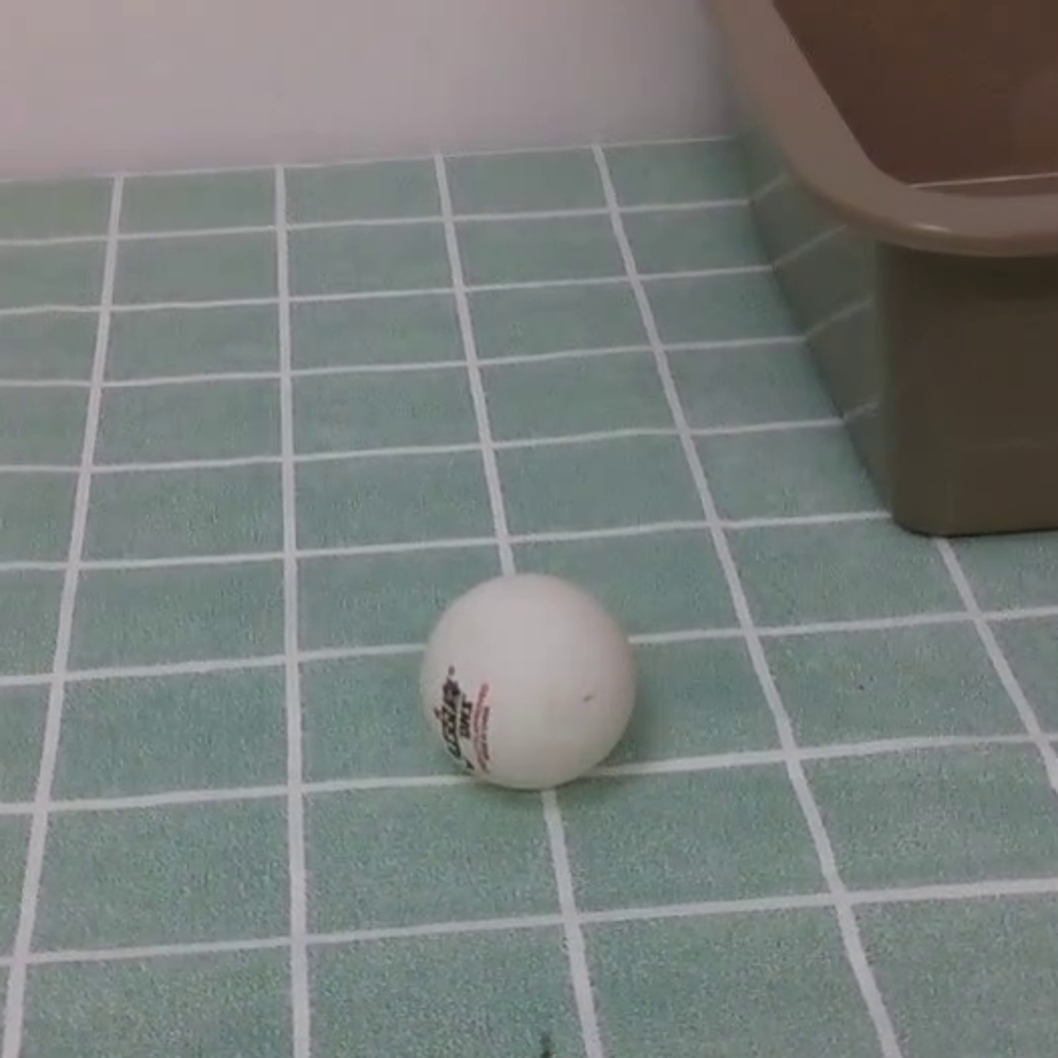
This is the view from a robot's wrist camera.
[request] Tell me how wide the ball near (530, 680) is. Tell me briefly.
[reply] For the ball near (530, 680), the width is 1.5in.
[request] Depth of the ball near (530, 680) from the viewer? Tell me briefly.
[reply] The camera sees the ball near (530, 680) at a depth of 12.4in.
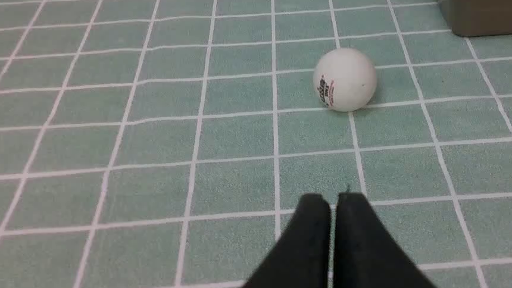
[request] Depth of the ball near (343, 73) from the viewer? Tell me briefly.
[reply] The camera sees the ball near (343, 73) at a depth of 12.4in.
